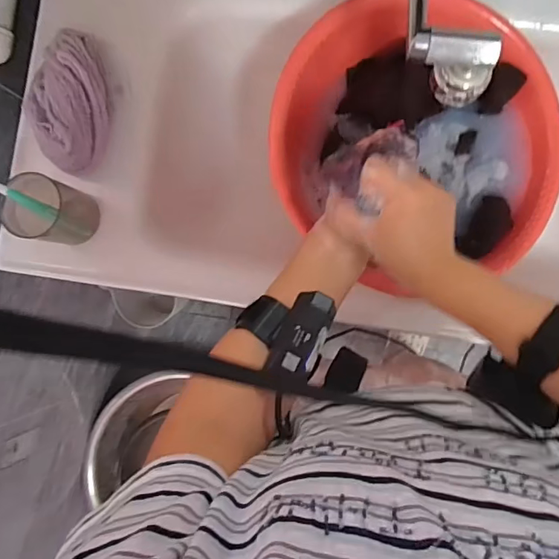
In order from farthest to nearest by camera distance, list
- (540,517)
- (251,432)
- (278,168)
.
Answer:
(278,168) > (251,432) > (540,517)

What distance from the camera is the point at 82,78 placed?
588 millimetres

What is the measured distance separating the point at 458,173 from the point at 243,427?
1.470ft

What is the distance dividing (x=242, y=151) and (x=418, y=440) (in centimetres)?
57.2

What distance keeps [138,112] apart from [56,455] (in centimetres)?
100.0

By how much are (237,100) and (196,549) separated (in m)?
0.647

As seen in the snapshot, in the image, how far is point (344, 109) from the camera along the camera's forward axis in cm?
65.6

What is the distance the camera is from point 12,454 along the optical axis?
1.091 metres

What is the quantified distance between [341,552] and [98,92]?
0.583 meters

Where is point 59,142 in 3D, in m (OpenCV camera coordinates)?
(-0.259, -0.163, 0.567)

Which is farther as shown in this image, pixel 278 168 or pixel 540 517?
pixel 278 168

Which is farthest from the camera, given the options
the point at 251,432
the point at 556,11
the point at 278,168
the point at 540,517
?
the point at 556,11

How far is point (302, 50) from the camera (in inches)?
21.10

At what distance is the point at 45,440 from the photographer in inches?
47.84

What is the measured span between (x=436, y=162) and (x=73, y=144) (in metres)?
0.459

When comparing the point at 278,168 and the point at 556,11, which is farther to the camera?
the point at 556,11

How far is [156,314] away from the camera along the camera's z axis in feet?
4.833

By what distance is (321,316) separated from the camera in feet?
1.206

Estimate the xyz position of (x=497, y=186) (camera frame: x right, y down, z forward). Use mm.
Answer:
(285, -123, 624)

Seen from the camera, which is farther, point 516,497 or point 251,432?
point 251,432

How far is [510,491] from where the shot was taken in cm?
25.1

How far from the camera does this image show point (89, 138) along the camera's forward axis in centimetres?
59.8

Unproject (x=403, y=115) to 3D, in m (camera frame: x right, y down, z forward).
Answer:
(0.161, -0.215, 0.618)
